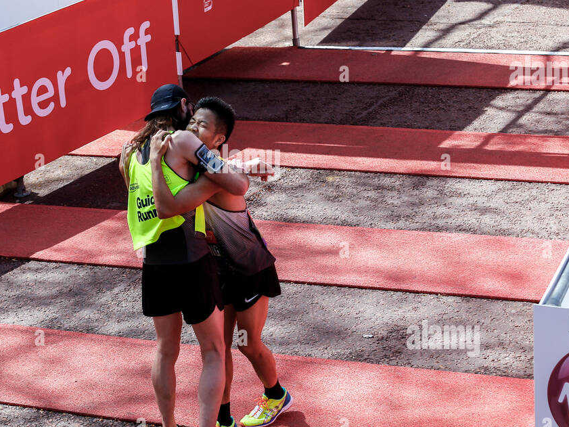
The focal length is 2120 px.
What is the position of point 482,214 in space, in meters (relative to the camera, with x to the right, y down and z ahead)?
(1.68, 0.01, 18.04)

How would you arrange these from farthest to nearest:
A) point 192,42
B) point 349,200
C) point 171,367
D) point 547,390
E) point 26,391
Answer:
point 192,42 → point 349,200 → point 26,391 → point 171,367 → point 547,390

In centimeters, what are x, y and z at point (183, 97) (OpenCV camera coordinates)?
(-54, -62, 1139)

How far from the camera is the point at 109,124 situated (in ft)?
70.4

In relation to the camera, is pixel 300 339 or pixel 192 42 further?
pixel 192 42

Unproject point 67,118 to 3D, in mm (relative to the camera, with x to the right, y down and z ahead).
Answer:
(-2090, -918, 20362)

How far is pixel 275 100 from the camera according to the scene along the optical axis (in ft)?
80.3

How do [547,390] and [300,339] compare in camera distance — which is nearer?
[547,390]

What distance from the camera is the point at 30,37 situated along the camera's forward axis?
19258mm

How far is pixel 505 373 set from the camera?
44.3ft

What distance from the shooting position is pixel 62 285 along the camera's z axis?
16725 millimetres

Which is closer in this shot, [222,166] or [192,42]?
[222,166]

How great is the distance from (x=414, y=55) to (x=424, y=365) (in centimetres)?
1300

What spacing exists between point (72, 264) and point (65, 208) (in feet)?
7.57

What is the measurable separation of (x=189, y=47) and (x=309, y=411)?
11381mm

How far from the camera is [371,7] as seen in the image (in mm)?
30770

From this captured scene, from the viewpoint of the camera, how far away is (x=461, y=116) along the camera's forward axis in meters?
22.5

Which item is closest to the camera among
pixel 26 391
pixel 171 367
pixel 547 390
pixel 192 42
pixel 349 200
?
pixel 547 390

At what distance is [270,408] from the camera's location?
12.7 meters

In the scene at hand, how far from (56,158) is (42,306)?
172 inches

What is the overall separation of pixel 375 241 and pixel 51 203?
3901 mm

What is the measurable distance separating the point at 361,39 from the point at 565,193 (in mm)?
10040

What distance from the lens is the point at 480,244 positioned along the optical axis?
55.6ft
